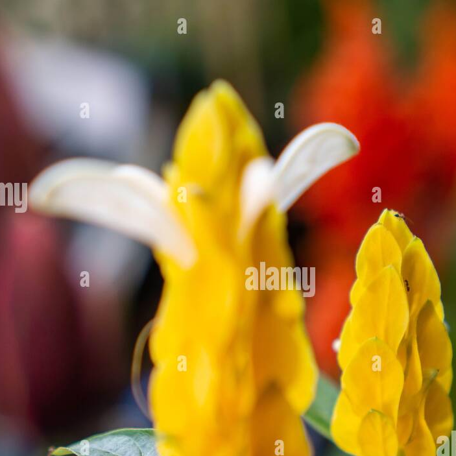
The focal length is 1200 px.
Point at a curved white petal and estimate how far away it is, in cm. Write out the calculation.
Position in the image: (113, 202)
Opposite edges: (41, 173), (194, 247)
Span in the image = sqrt((194 - 41)**2 + (247 - 173)**2) = 170 px
Physical span ~ 3.9 cm
Distance from the camera = focal length * physical span / span in the image = 1200 * 3.9 / 170 = 27.5 cm
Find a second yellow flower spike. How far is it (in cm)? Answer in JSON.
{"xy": [394, 357], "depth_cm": 28.3}
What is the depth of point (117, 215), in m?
0.273
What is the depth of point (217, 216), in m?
0.270
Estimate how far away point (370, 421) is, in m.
0.290
